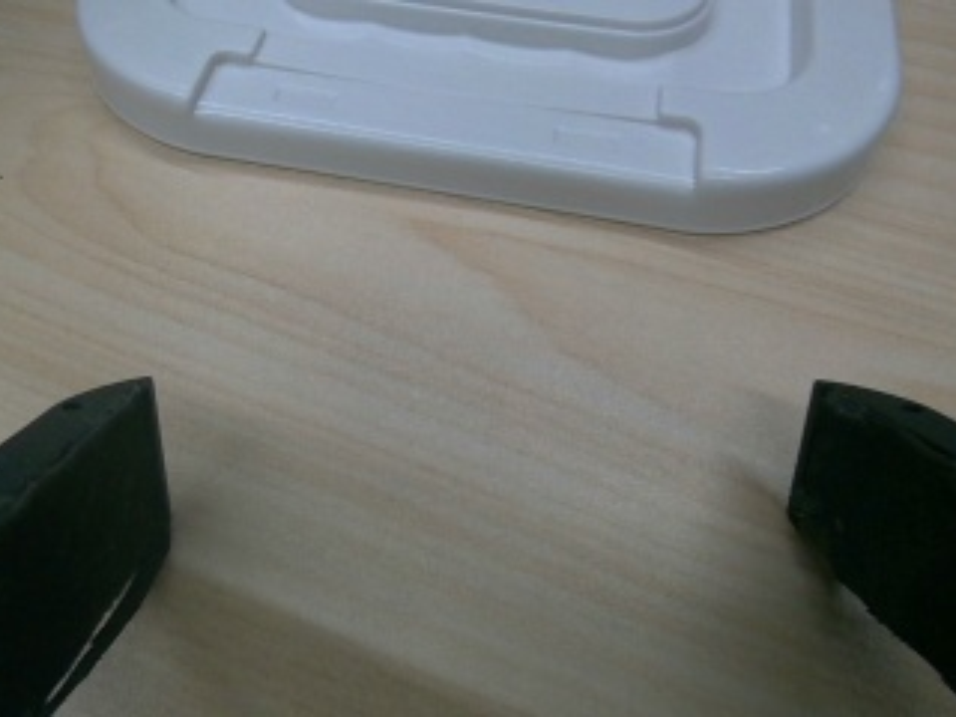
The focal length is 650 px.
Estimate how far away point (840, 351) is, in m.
0.109
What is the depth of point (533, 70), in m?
0.133
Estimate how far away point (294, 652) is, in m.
0.088
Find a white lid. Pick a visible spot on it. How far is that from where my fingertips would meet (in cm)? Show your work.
Where the fingertips would meet: pixel (471, 396), depth: about 11.2 cm
White lid: pixel (688, 115), depth: about 11.8 cm
Forward = object depth - fingertip depth = 11.8 - 11.2 = 0.6 cm
Right of the fingertips: about 4.0 cm
Down from the fingertips: about -5.1 cm
Distance = sqrt(forward^2 + right^2 + down^2) = sqrt(0.6^2 + 4.0^2 + (-5.1)^2) = 6.5 cm
